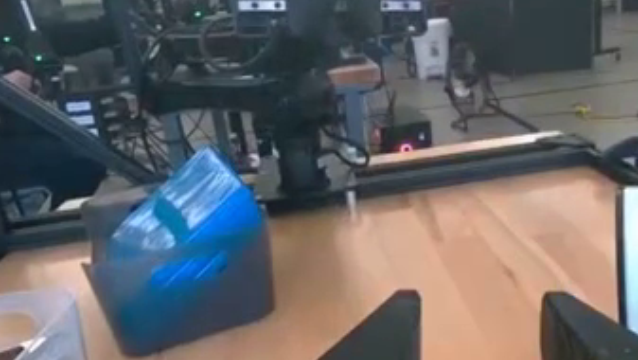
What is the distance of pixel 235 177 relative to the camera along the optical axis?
0.493m

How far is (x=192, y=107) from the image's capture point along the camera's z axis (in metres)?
0.696

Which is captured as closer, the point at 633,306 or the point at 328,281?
the point at 633,306

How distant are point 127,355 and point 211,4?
36.3 cm

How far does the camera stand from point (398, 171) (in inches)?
30.77

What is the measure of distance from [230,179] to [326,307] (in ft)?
0.415

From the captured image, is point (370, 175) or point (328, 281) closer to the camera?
point (328, 281)

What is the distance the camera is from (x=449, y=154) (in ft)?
2.697

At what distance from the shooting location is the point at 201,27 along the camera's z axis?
26.09 inches

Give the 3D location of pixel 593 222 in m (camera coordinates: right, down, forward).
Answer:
(0.268, 0.041, 0.568)

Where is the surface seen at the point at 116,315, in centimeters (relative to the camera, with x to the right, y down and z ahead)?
(-14.3, 9.8, 46.3)

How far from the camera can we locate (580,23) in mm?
4676

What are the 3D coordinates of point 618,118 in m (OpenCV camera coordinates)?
(1.973, -0.416, 3.857)

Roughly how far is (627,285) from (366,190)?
557 mm

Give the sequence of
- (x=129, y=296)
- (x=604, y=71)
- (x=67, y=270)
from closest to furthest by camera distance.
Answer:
(x=129, y=296), (x=67, y=270), (x=604, y=71)

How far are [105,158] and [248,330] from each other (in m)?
0.333

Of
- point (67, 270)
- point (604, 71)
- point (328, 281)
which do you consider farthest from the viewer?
point (604, 71)

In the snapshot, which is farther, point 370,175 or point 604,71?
point 604,71

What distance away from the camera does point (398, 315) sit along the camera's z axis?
0.299 ft

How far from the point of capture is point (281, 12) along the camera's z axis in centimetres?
59.4

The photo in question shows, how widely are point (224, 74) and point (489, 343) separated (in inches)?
15.93

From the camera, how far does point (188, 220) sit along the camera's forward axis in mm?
476

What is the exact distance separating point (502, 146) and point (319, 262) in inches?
14.55
